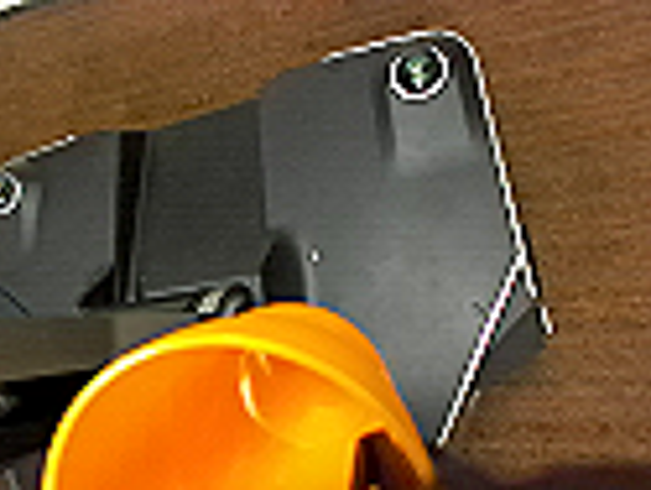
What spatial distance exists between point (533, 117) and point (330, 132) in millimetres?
329

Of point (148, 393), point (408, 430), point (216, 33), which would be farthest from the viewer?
point (216, 33)

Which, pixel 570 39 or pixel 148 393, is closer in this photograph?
pixel 148 393

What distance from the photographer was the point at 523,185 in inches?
24.48

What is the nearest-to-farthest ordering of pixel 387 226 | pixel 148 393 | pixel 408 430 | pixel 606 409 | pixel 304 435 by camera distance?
pixel 408 430 → pixel 148 393 → pixel 304 435 → pixel 387 226 → pixel 606 409

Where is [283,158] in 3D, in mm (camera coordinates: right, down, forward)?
(-43, -90, 489)

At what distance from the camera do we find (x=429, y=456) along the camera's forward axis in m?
0.109

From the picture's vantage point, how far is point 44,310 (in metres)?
0.546

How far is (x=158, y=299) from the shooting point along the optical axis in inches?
20.08

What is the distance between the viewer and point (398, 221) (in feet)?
1.431

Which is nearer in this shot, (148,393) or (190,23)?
(148,393)

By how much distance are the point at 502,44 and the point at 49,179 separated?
0.646 m

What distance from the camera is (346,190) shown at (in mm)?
459

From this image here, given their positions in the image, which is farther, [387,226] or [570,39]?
[570,39]

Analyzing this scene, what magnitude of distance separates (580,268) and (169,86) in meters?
0.724

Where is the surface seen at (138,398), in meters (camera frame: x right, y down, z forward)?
(-0.055, 0.046, 0.139)

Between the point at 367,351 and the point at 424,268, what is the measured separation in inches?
10.93

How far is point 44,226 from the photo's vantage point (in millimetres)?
583

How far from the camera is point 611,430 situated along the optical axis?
0.594m

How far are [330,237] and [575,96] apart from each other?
1.410ft

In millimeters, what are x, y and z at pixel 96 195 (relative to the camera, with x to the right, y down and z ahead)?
(-277, -60, 566)

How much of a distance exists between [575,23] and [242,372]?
723mm

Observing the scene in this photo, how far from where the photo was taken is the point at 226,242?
52.2cm
